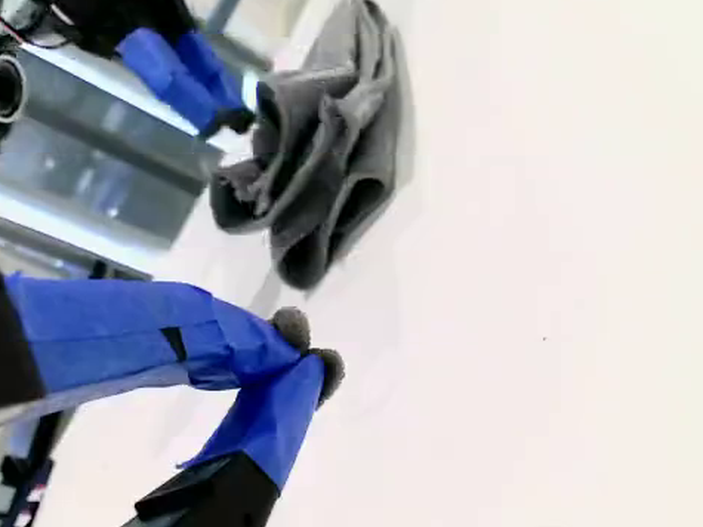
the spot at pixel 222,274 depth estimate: 505 mm
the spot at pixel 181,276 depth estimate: 626 mm
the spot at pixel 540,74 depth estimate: 248 mm
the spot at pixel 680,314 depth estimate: 155 mm
